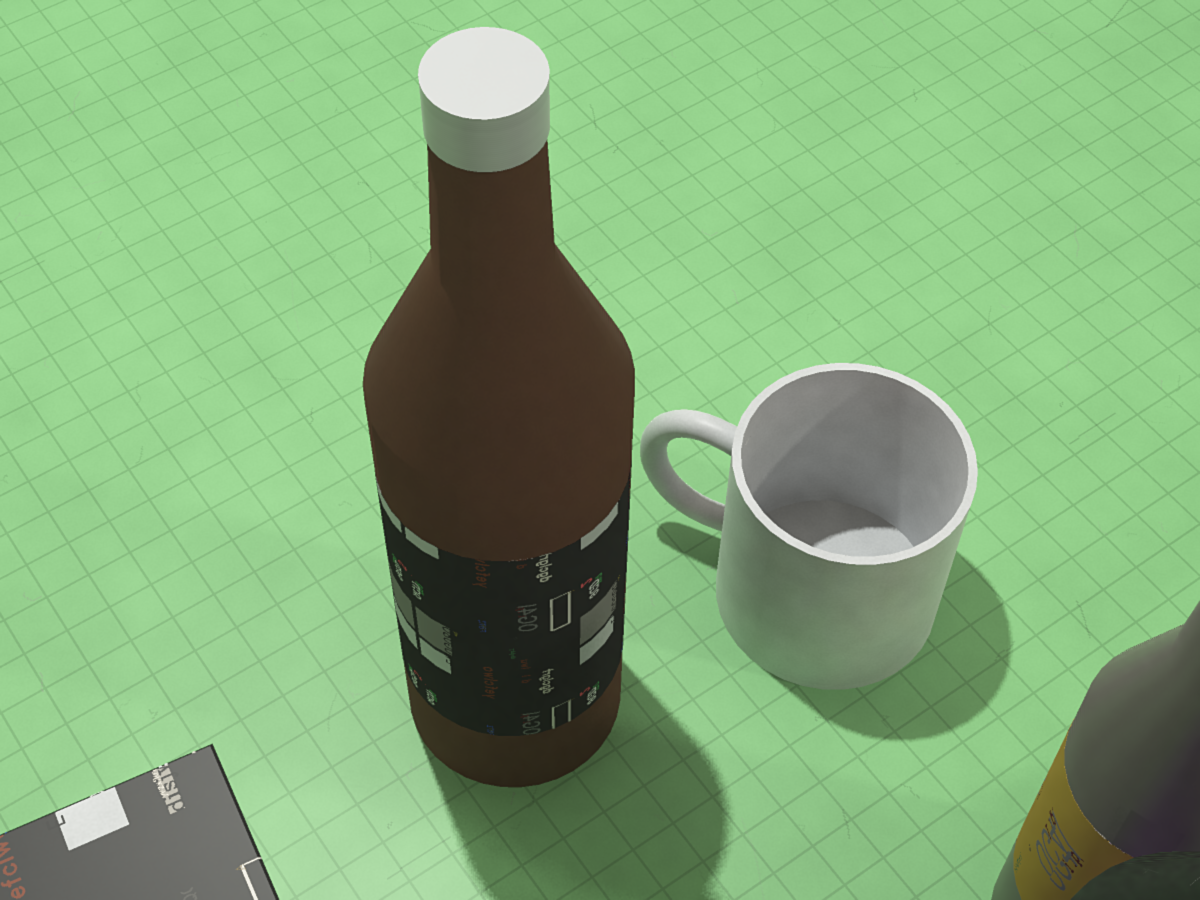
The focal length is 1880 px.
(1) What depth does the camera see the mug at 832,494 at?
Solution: It's roughly 71.6 centimetres from the lens.
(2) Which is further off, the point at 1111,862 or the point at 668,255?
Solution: It's the point at 668,255.
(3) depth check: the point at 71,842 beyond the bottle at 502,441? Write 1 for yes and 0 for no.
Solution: 0
